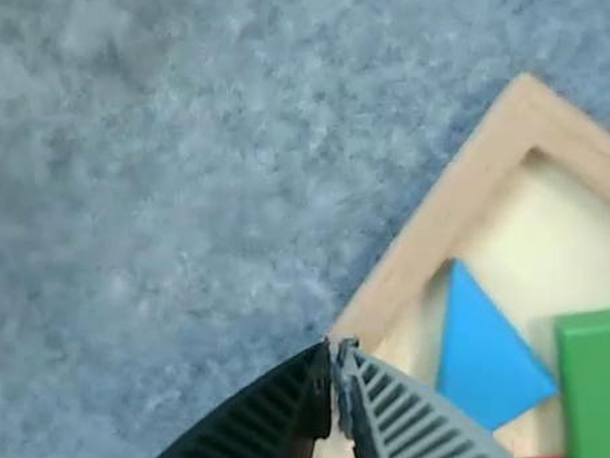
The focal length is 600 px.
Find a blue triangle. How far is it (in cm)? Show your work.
Location: (490, 376)
Edges: (437, 381), (509, 324)
Span in pixels = √((509 − 437)² + (381 − 324)²) = 92 px
Real span ≈ 2.0 cm
Distance from the camera = focal length × real span / span in pixels = 600 × 2.0 / 92 = 13.0 cm
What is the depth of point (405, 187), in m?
0.127
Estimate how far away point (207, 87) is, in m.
0.127
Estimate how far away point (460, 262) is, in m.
0.125
